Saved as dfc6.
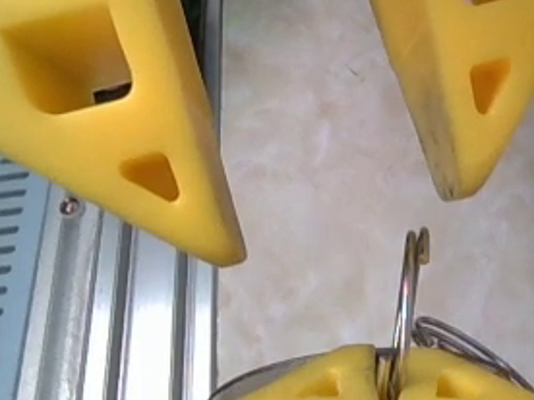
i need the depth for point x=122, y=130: 3.2 inches
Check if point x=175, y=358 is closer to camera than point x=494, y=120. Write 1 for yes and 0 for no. 0
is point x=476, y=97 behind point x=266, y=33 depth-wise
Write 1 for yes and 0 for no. 0
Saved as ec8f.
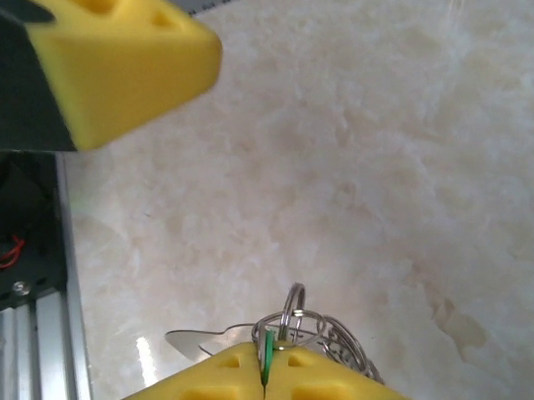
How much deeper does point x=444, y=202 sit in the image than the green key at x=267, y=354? 10.2 inches
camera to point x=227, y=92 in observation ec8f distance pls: 18.1 inches
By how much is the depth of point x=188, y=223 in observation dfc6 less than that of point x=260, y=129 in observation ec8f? 13.1 inches
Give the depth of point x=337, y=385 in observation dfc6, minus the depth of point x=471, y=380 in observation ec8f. -7.0 inches
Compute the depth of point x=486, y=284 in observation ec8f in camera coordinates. 11.7 inches
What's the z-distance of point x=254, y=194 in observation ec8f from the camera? 14.7 inches
